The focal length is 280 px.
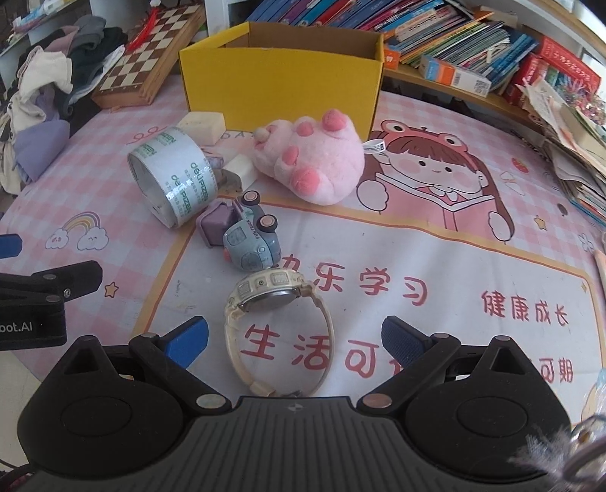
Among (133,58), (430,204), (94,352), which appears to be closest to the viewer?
(94,352)

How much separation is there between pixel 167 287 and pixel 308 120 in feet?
0.607

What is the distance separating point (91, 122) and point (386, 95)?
1.832ft

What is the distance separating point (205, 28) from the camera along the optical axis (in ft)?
1.516

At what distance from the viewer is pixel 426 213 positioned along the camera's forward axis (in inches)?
10.40

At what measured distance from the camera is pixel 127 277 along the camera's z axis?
218 mm

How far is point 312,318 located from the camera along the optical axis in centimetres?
20.3

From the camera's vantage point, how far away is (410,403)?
5.1 centimetres

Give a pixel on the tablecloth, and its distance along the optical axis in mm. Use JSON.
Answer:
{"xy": [435, 242], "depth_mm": 245}

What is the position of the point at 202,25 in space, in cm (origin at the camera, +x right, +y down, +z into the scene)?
(-19.9, -50.0, 44.9)

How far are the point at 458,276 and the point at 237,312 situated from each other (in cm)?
19.2

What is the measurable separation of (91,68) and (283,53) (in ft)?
1.506

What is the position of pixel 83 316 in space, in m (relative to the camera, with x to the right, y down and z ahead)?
(-0.185, 0.057, 0.194)

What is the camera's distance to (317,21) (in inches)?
16.82

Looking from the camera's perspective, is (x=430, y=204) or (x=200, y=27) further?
(x=200, y=27)

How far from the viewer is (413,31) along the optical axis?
393 mm

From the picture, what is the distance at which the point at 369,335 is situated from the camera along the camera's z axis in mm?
195

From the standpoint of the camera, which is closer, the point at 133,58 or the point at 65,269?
the point at 65,269
